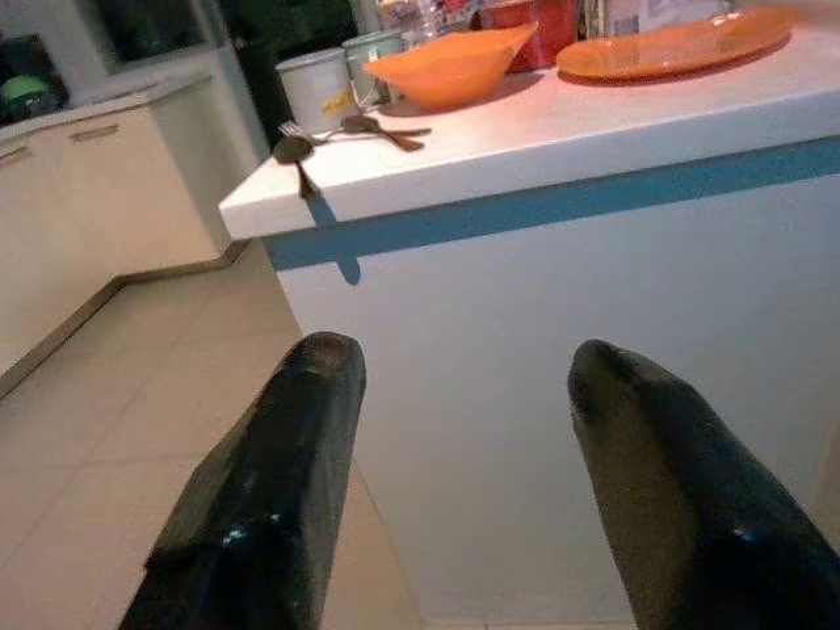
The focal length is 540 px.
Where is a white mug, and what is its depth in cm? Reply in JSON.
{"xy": [314, 87], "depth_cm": 59.2}
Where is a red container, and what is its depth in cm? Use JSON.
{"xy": [554, 37], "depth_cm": 63.9}
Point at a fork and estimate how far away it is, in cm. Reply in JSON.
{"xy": [314, 138], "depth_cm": 57.6}
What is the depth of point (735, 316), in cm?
48.7
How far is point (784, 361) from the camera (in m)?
0.511
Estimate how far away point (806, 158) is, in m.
0.402
